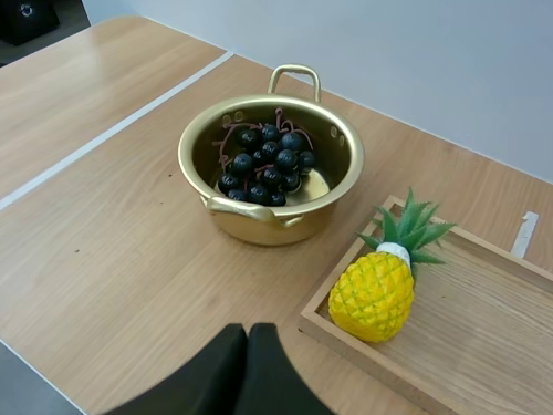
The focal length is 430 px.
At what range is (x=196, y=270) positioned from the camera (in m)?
0.385

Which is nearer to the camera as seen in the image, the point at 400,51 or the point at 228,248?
the point at 228,248

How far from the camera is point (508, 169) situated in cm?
47.8

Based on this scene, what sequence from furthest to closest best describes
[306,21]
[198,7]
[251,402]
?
[198,7], [306,21], [251,402]

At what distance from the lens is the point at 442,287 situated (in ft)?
1.194

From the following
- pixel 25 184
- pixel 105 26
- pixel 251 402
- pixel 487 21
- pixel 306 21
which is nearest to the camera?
pixel 251 402

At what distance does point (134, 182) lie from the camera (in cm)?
45.9

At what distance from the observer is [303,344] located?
13.29 inches

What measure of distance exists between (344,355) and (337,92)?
1.187 feet

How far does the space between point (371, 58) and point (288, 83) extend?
124 millimetres

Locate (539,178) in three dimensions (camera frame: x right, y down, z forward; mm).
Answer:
(297, -33, 469)

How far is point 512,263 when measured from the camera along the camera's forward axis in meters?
0.366

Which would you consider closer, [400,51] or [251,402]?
[251,402]

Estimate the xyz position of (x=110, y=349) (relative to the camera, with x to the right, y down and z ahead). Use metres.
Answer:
(-0.130, 0.111, 0.335)

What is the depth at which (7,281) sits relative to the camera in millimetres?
376

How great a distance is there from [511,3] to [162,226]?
38.4cm

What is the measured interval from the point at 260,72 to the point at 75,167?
0.275 meters

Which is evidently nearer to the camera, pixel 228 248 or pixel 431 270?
pixel 431 270

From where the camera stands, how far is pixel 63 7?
6.710ft

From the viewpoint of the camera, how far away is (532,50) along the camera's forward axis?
397 millimetres

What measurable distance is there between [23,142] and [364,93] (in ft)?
1.327

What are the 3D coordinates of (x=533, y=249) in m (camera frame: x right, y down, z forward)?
(0.251, 0.041, 0.402)

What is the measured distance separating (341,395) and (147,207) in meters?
0.257
